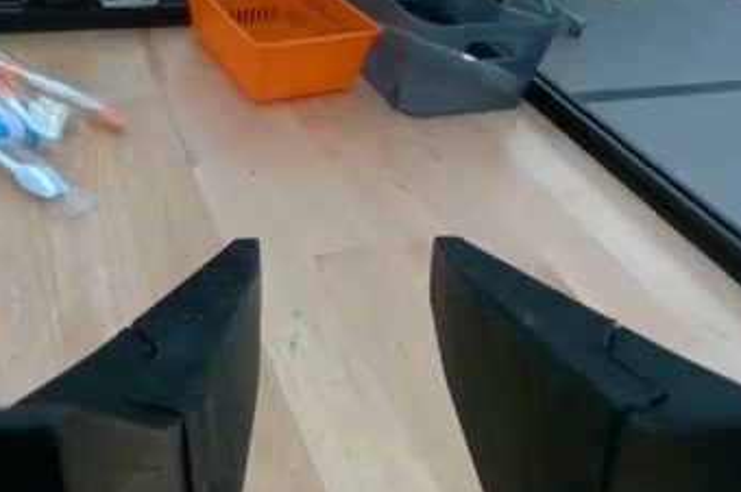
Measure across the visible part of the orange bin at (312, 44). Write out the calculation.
Physical size ≈ 14.8 cm
Edge pixels: (197, 38), (375, 24)
Size in the image = √((375 - 197)² + (38 - 24)²) = 179 px
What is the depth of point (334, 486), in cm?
29.0
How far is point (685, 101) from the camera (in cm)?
256.4
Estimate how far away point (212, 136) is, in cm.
49.7
